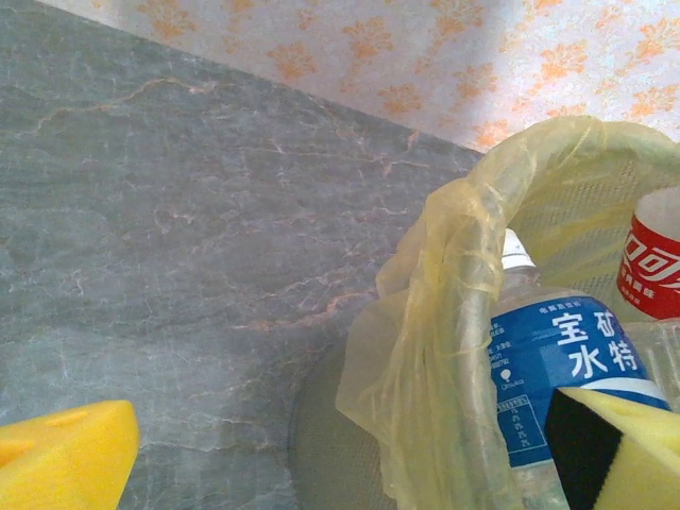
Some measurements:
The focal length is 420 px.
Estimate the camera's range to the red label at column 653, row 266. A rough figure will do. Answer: 19cm
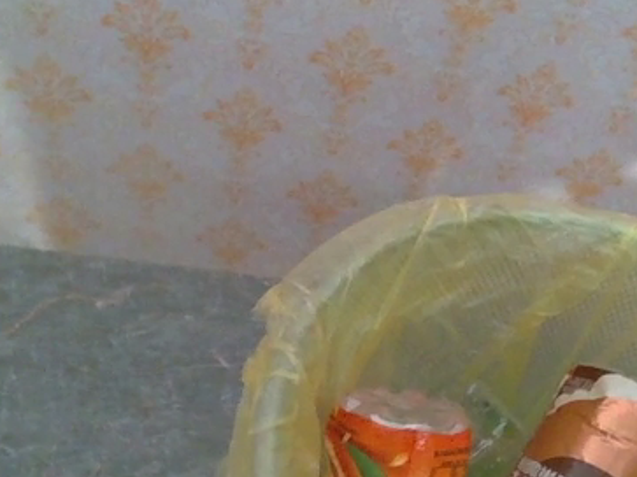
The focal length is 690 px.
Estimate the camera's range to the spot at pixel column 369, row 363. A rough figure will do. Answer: 31cm
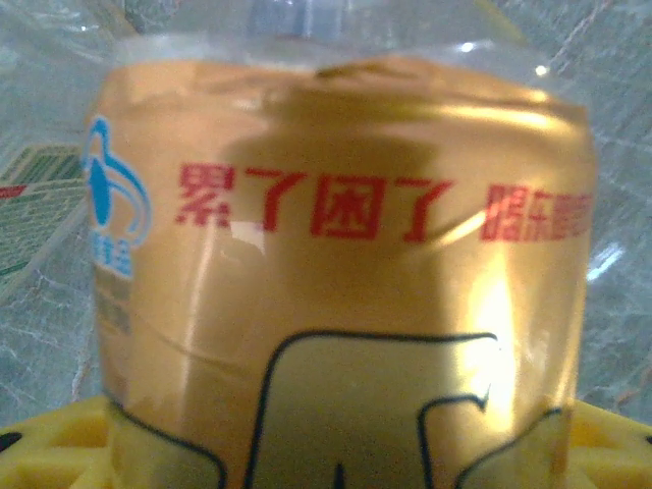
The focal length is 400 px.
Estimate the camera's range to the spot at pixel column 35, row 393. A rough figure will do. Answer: 12cm
